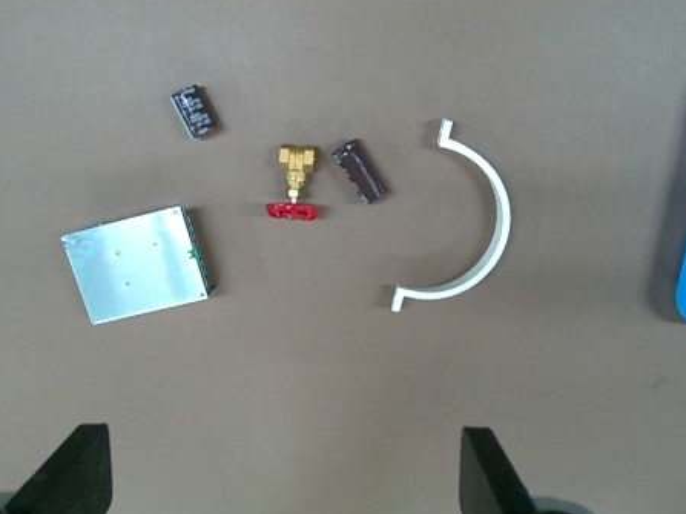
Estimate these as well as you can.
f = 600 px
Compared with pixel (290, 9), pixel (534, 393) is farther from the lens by 95 mm.
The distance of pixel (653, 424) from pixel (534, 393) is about 134 mm.
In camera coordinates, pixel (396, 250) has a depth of 621 mm.
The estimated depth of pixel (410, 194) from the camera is 605 mm.
